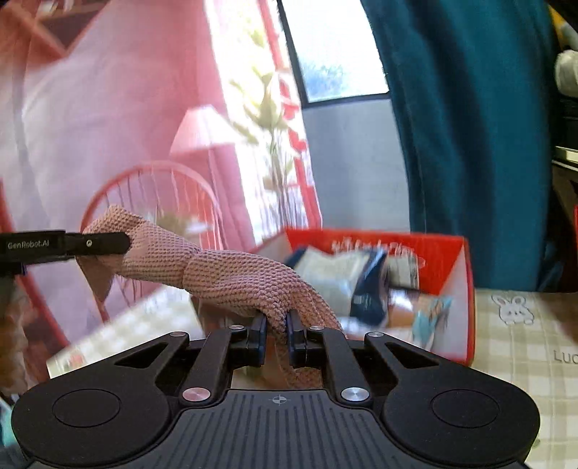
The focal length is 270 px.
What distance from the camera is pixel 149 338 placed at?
0.45 metres

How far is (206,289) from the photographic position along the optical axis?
144 millimetres

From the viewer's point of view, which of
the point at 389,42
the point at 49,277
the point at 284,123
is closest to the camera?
the point at 389,42

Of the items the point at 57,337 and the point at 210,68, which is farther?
the point at 210,68

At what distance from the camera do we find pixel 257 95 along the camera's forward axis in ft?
2.63

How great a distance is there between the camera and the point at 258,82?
796 millimetres

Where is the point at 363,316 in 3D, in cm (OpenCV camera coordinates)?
(8.8, 6.5, 25.6)

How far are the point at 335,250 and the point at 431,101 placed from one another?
299mm

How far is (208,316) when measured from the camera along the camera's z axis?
0.973 ft

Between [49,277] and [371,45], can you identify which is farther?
[371,45]

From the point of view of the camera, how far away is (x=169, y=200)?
0.63m

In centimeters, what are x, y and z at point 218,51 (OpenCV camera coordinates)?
(-18.0, -62.4, 65.2)

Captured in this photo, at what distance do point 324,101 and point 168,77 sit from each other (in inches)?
61.80

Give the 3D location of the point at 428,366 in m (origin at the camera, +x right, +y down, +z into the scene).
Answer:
(0.046, 0.034, 0.066)

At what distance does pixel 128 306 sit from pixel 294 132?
32.59 inches

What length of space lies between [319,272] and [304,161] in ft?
2.65

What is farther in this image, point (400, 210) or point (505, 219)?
point (400, 210)

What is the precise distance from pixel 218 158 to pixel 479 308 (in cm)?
72.8

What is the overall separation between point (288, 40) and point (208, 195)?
5.989ft

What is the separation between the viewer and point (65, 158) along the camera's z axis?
1.357 feet

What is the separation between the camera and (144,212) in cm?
58.6

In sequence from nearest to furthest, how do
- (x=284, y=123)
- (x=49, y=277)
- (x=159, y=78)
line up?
1. (x=49, y=277)
2. (x=159, y=78)
3. (x=284, y=123)

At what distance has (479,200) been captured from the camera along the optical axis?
1.127 feet
